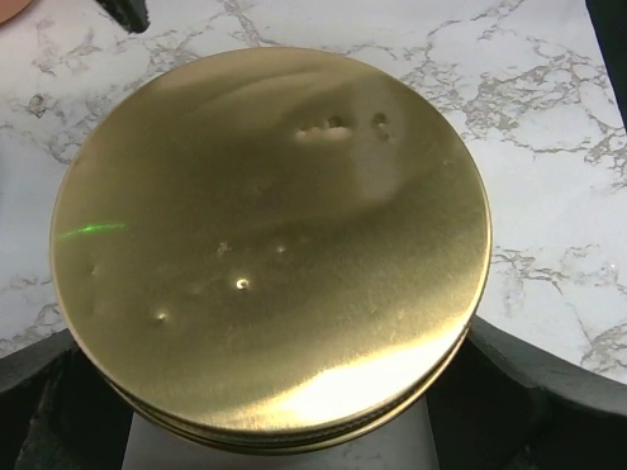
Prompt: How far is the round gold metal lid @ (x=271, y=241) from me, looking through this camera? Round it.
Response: Somewhere near 9 cm.

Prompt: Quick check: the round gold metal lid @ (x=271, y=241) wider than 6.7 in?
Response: No

